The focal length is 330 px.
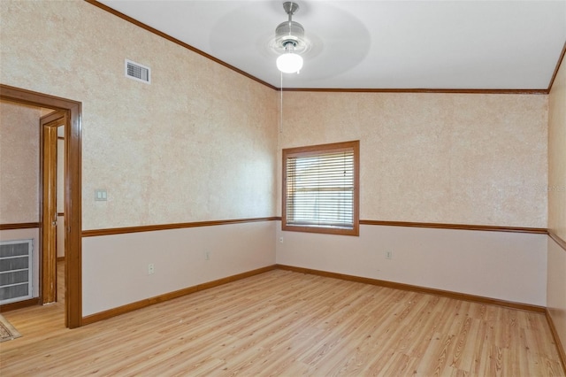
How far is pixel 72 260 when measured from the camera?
10.1 ft

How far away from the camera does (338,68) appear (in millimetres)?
4242

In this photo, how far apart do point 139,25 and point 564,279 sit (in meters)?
4.74

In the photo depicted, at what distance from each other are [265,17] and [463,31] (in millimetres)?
1847

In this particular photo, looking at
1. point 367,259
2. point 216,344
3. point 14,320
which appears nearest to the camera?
point 216,344

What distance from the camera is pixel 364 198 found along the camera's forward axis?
4941 millimetres

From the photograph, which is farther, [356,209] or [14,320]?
[356,209]

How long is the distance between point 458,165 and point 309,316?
2.73 meters

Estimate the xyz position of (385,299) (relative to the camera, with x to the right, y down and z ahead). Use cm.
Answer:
(130, 142, 416)

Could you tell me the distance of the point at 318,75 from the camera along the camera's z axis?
4.60m

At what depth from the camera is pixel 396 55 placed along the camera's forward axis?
11.9ft

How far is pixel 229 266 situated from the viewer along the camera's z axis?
483 cm

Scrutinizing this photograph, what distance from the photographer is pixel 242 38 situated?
146 inches

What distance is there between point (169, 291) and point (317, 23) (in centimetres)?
345

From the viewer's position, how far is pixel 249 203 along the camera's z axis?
520 centimetres

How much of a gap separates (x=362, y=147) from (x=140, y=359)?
388cm

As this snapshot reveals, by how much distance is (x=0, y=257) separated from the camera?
3.64 metres

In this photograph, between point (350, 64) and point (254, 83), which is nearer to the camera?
point (350, 64)

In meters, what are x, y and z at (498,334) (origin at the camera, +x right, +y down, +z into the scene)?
(2.07, 1.41, 3.14)

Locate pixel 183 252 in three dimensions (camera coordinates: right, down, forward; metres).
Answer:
(-1.27, 0.82, 4.17)

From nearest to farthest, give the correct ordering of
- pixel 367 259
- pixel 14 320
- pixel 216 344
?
pixel 216 344
pixel 14 320
pixel 367 259

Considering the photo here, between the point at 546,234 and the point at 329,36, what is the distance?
3356 mm

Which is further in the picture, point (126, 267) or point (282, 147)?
point (282, 147)
